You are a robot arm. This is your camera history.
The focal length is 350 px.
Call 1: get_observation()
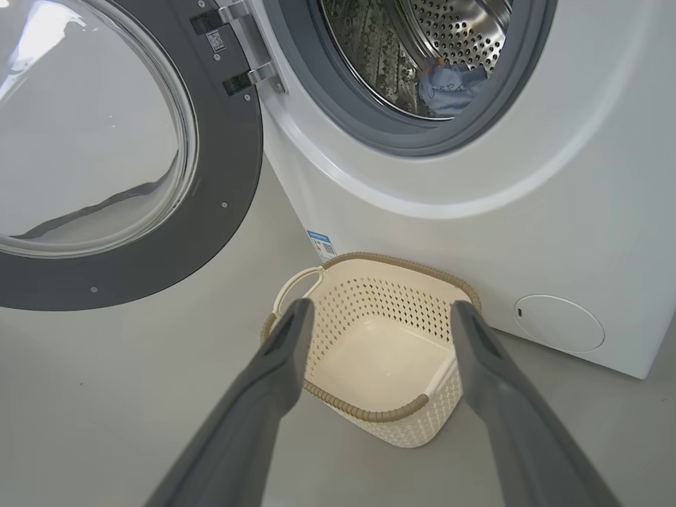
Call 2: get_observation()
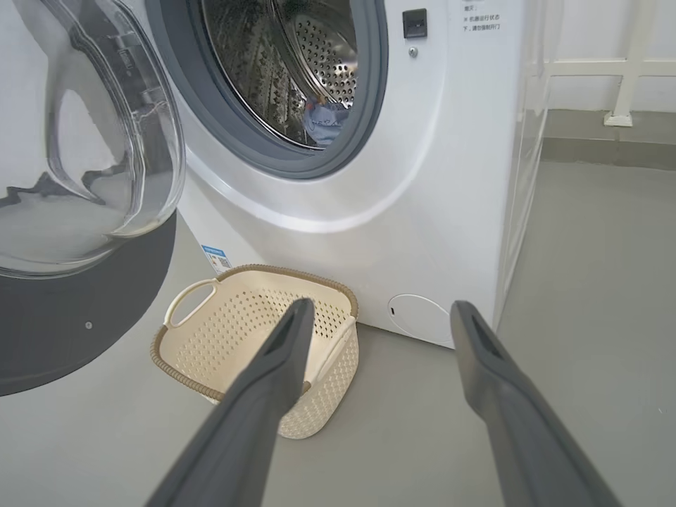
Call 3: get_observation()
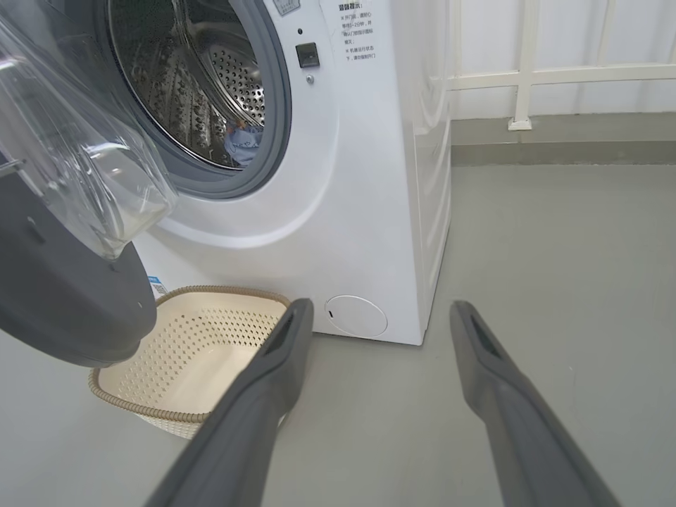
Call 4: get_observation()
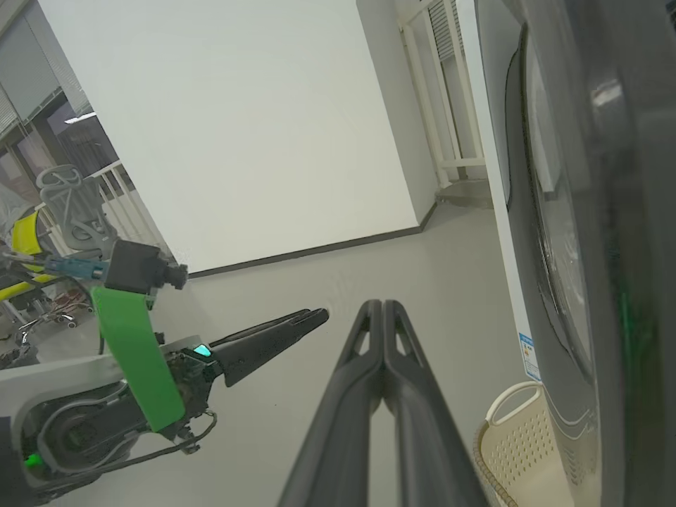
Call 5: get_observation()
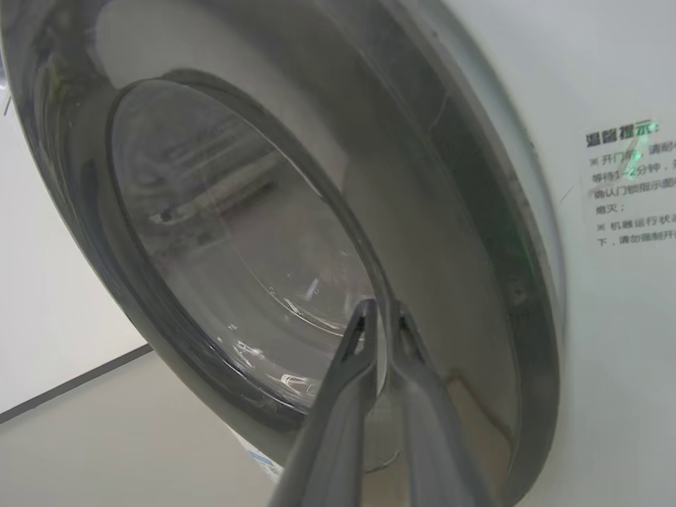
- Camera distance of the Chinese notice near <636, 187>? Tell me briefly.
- That's 0.093 m.
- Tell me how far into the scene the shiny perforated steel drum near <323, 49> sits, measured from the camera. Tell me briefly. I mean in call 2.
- Looks like 0.581 m.
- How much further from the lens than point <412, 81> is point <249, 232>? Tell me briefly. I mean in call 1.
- I'd say 0.571 m.
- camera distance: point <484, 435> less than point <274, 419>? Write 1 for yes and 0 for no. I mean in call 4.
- 1
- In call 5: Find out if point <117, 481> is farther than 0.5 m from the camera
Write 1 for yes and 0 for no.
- 1
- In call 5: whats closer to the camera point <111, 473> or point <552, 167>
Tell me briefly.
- Point <552, 167>.
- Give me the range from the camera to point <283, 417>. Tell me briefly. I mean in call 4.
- 0.810 m or so.
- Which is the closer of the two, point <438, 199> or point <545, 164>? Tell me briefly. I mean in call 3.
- Closer: point <438, 199>
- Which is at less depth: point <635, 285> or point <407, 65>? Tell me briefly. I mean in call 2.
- Point <407, 65>, I think.
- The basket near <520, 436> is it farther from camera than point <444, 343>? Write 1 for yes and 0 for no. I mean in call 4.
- 0
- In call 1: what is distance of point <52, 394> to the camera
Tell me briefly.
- 0.801 m from the camera.
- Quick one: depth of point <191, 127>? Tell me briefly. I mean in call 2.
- 0.526 m from the camera.
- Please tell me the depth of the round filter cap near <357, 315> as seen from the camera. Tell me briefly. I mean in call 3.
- Approximately 0.545 m.
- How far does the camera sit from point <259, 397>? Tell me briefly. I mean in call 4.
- Roughly 0.924 m from the viewpoint.
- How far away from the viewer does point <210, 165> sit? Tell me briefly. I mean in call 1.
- Somewhere near 0.473 m.
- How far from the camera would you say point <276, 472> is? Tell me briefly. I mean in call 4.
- Looks like 0.693 m.
